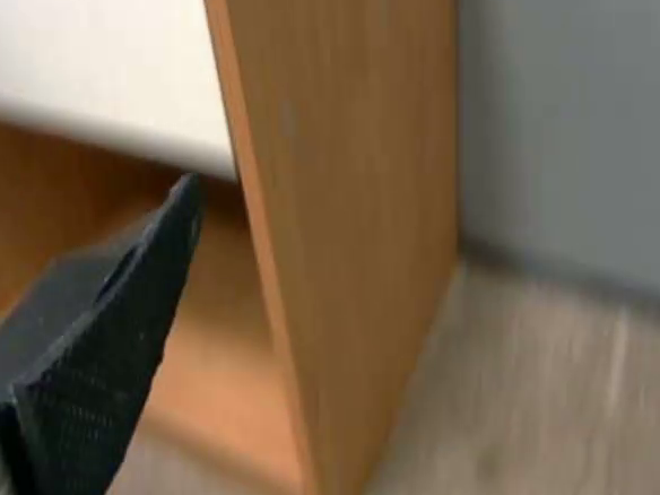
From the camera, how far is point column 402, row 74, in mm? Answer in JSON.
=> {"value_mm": 400}
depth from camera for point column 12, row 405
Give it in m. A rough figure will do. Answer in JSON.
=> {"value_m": 0.08}
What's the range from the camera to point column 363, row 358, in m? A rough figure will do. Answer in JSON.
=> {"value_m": 0.42}
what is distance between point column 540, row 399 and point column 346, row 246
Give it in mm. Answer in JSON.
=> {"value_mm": 226}
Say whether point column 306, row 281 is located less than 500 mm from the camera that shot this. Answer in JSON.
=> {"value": true}
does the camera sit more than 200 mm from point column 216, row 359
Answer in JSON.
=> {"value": true}
